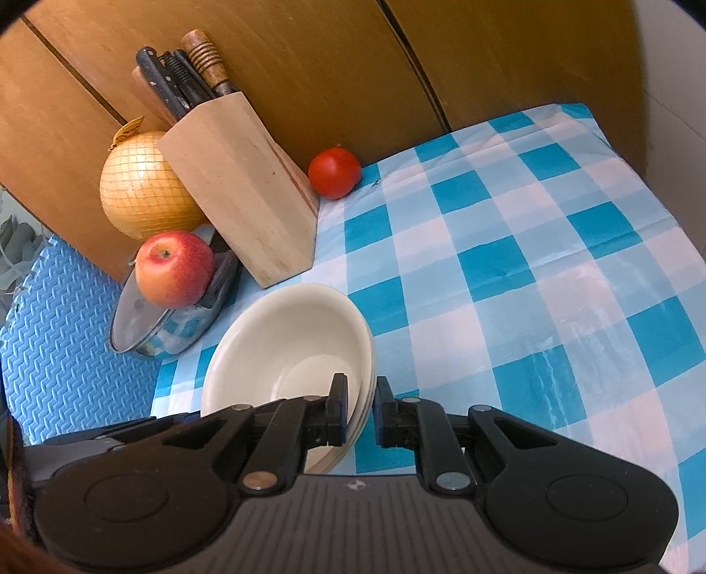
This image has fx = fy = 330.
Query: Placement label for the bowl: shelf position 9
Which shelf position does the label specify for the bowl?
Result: Shelf position 9
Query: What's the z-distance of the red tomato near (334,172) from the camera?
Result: about 38.5 centimetres
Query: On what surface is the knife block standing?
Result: A checked tablecloth
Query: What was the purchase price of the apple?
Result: The photo cannot show this.
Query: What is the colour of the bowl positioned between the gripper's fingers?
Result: The bowl is white.
